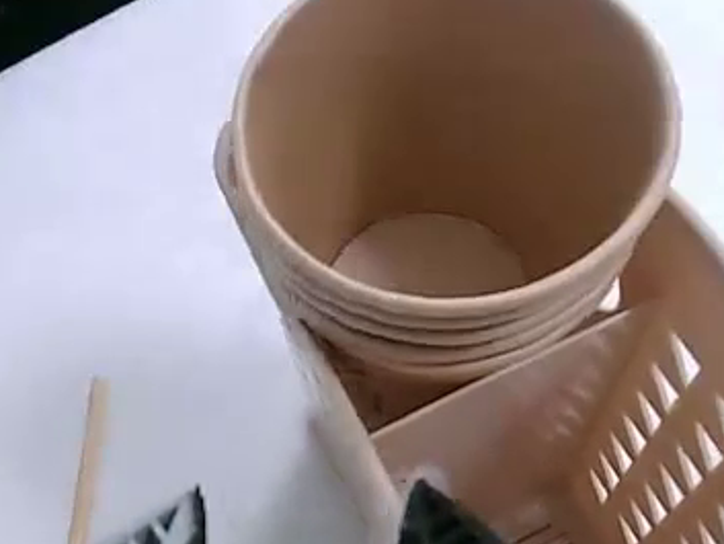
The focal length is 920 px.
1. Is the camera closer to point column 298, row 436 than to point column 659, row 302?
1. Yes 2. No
2. No
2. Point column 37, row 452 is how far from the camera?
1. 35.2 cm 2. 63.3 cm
1. 35.2 cm
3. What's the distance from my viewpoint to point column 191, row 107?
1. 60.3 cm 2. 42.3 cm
2. 42.3 cm
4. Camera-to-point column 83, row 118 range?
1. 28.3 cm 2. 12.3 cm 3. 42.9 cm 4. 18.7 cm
3. 42.9 cm
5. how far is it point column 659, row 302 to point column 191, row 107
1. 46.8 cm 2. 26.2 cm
2. 26.2 cm
